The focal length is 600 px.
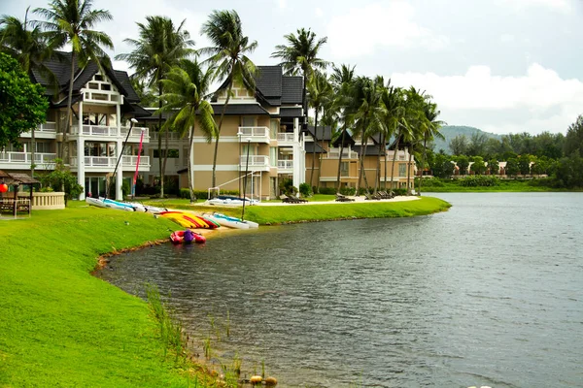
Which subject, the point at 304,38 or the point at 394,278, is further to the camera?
the point at 304,38

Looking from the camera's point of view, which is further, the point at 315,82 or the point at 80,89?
the point at 315,82

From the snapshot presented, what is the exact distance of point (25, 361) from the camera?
11.1 metres

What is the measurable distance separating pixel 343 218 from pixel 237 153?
1367 centimetres

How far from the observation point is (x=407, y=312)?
20203 mm

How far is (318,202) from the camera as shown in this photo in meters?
66.0

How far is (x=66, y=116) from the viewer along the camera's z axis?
2174 inches

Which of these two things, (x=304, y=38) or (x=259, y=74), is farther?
(x=304, y=38)

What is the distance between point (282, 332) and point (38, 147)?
48.4 m

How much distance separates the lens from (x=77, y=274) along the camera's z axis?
2322 centimetres

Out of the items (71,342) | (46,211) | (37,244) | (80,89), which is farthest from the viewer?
(80,89)

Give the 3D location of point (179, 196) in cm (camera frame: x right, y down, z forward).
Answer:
(-1231, 27, 6631)

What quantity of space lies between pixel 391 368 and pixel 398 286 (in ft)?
34.8

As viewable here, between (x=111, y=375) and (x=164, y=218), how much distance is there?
32539 mm

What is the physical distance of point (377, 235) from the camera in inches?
1780

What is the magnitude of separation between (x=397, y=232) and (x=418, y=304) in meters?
26.6

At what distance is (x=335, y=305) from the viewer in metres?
21.2

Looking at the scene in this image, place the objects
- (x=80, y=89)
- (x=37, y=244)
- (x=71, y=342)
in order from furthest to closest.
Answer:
1. (x=80, y=89)
2. (x=37, y=244)
3. (x=71, y=342)

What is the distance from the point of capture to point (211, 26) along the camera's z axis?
57969mm

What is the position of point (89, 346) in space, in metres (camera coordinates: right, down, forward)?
(-4.40, 3.34, 13.20)

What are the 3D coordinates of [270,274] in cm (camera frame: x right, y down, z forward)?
(-94, 361, 2722)

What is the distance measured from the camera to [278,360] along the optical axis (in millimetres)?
14688

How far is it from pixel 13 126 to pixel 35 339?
26587mm
